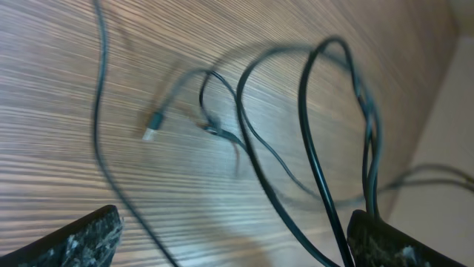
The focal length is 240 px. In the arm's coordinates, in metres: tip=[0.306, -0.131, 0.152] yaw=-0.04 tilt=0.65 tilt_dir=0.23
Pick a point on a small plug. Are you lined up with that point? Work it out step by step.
Small plug: pixel (158, 117)
Where the gripper would land if lowered vertically: (130, 127)
Error right in the picture ~ 0.027 m
Error up in the picture ~ 0.007 m
Picture right, in the arm's axes = (cos(yaw), sin(yaw)) = (cos(-0.04), sin(-0.04)) = (0.999, -0.040)
Picture up, in the arm's axes = (-sin(yaw), cos(yaw)) = (0.040, 0.999)
Move = error right * picture right + error up * picture up = 0.027 * (0.999, -0.040) + 0.007 * (0.040, 0.999) = (0.027, 0.006) m
Target = tip + move = (0.306, -0.131) + (0.027, 0.006) = (0.333, -0.125) m
Distance to move = sqrt(0.027**2 + 0.006**2) = 0.028 m
Lined up (within 0.02 m)? 0.028 >= 0.02, so no
